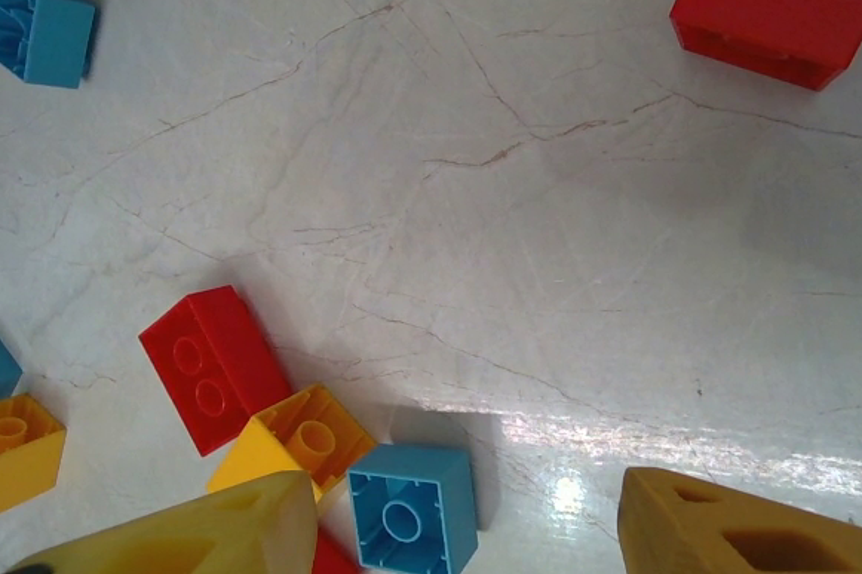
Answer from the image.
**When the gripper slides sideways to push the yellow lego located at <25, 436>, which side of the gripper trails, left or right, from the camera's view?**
Right.

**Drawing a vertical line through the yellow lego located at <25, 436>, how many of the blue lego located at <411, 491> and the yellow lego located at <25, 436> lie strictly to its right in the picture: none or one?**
One.

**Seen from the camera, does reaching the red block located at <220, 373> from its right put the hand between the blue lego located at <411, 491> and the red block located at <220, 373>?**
Yes.

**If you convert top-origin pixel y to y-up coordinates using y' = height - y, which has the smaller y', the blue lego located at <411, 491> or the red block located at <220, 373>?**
The blue lego.

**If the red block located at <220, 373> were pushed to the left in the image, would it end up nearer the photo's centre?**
No.

